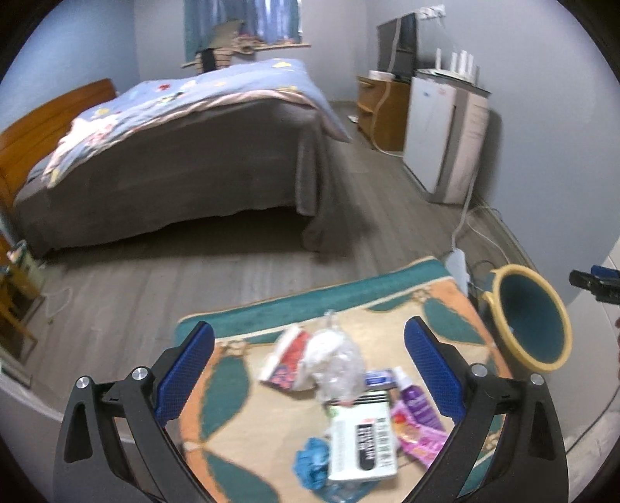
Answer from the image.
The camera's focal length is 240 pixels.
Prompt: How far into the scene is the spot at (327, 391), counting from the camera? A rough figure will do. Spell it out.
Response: Twenty-six centimetres.

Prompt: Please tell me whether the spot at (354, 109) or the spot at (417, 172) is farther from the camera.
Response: The spot at (354, 109).

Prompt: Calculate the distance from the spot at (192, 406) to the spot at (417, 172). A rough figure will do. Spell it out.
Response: One hundred twenty-seven centimetres.

